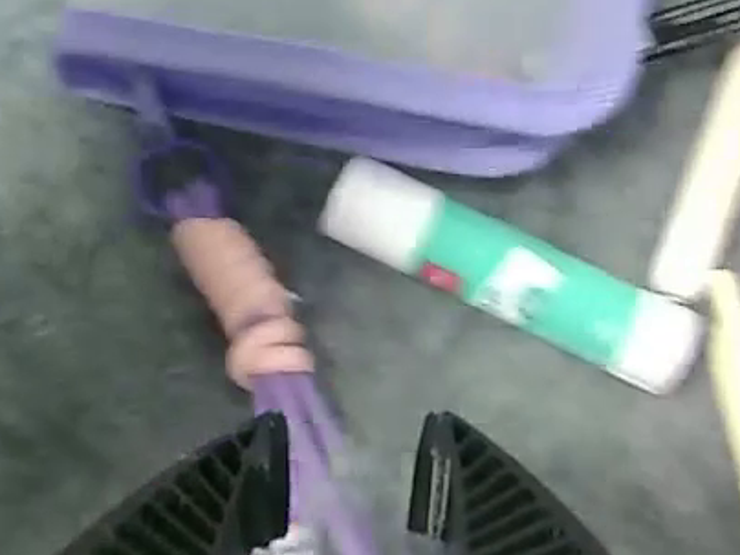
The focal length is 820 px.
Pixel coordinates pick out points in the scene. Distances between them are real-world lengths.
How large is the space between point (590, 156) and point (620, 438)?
0.07 metres

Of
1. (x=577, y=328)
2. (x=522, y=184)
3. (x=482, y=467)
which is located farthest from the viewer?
(x=522, y=184)

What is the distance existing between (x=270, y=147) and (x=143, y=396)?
0.07 m

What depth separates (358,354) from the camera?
0.19 meters

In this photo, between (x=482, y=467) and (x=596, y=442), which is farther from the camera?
(x=596, y=442)

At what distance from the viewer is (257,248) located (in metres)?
0.19

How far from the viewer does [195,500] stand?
0.362 feet

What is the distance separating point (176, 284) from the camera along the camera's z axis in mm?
194

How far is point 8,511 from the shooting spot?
0.18 m

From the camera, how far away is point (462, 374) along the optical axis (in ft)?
0.62

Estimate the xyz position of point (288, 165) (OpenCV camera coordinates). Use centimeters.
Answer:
(-2.0, -2.7, 20.2)

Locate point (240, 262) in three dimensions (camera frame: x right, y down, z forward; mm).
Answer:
(-29, -3, 187)

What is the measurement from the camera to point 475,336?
0.627 feet

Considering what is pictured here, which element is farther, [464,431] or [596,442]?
[596,442]

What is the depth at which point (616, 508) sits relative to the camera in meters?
0.18

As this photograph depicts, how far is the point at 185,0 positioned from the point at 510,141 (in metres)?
0.09

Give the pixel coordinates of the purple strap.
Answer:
(301,436)
